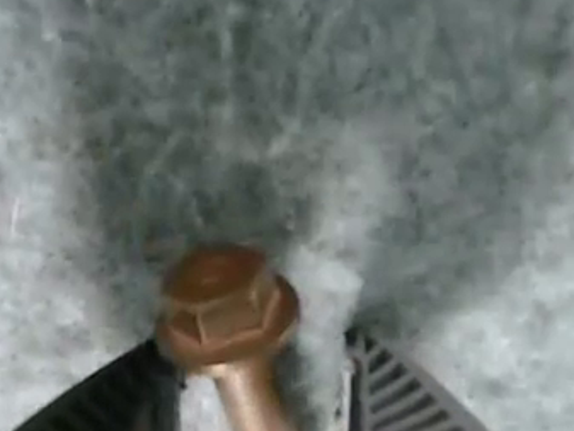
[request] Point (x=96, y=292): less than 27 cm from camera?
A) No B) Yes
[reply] B)
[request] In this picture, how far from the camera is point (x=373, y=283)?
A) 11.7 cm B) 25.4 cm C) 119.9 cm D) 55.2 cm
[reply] A)
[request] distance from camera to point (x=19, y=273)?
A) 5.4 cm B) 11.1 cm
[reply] B)
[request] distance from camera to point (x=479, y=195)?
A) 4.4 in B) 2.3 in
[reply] A)
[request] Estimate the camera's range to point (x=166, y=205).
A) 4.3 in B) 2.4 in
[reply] A)
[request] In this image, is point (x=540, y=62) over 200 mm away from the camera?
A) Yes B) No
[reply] B)
